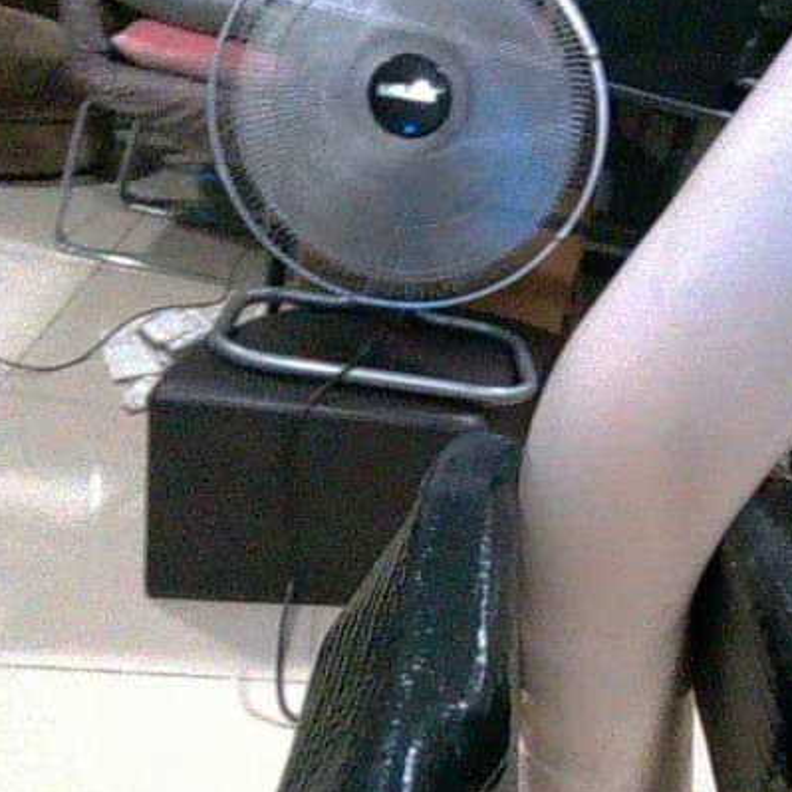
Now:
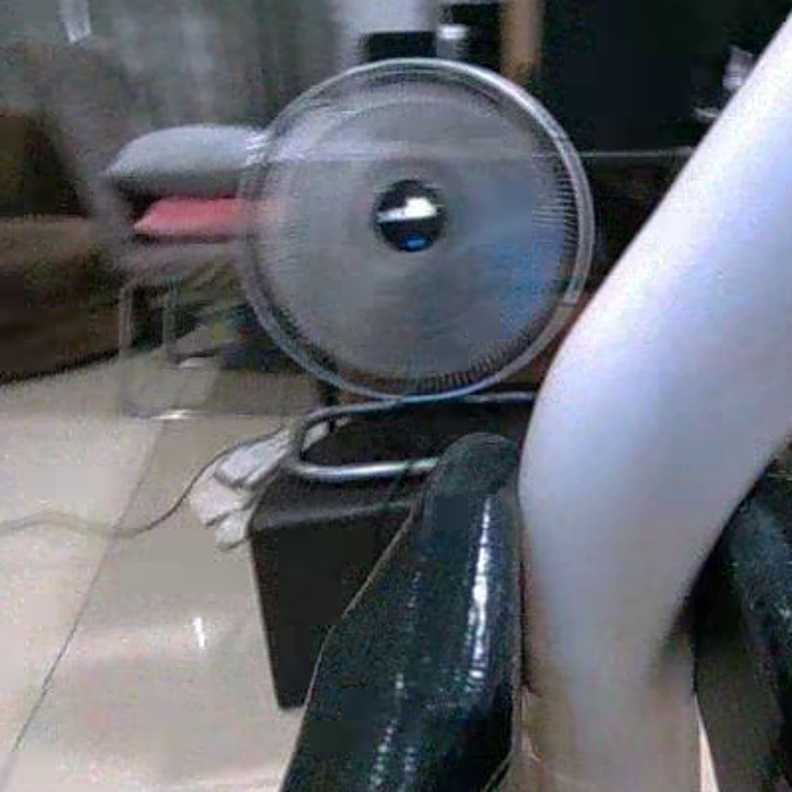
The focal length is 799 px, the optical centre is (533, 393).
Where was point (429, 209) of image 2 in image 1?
[432, 94]
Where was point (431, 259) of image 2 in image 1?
[423, 151]
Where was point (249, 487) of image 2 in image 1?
[171, 353]
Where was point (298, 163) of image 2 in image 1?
[298, 7]
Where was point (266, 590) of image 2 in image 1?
[158, 467]
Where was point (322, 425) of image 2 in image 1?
[262, 306]
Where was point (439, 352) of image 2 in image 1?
[407, 257]
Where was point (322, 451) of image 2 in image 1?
[253, 333]
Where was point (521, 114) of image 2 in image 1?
[555, 13]
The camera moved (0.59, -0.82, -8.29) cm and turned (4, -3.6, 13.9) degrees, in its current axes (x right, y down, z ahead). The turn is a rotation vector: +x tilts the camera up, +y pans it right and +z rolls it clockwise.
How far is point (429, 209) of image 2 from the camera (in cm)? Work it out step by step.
Match in image 1: (432, 94)
Lens distortion: small
Corrected for the turn = (432, 94) rotated by (-4, 3.6, -13.9) degrees = (424, 184)
Shift in y = 184 − 209 = -25 px
Pixels from centre = 184 − 393 = -209 px
Depth = (focal length × move down − pixels from centre × move ahead) / shift = (799 × (-0.82) − (-209) × (-8.29)) / (-25) = (-655.18 − 1732.61) / (-25) = -2387.79 / (-25) = 95.5 cm
